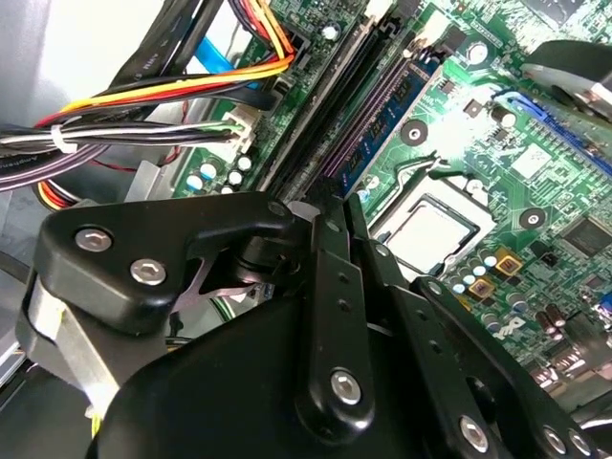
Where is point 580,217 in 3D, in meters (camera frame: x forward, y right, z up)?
(0.181, 0.134, 0.004)

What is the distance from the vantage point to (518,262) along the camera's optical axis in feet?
0.620

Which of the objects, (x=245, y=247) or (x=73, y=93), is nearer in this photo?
(x=245, y=247)

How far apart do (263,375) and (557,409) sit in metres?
0.073

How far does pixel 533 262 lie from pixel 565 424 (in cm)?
12.9

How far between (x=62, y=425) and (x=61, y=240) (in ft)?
0.663

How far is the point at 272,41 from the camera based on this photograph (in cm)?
12.3

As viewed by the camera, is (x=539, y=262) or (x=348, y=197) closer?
(x=348, y=197)

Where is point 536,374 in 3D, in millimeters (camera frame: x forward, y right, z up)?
(233, 144, -92)

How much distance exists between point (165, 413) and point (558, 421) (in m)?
0.086

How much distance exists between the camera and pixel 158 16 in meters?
0.105

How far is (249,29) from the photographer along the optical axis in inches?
4.71

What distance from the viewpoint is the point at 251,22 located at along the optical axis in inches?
4.59

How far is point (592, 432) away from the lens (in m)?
0.174

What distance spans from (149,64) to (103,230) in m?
0.061

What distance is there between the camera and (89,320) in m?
0.071

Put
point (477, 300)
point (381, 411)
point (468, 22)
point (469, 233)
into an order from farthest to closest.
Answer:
point (477, 300) → point (469, 233) → point (468, 22) → point (381, 411)

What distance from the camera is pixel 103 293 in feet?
0.225

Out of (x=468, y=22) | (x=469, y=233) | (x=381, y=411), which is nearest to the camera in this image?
(x=381, y=411)

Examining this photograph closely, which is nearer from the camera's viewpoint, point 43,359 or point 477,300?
point 43,359

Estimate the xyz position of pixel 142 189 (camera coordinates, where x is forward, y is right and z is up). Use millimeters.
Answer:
(201, -86, 19)

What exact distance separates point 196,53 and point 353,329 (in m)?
0.100

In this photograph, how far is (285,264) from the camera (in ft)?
0.378
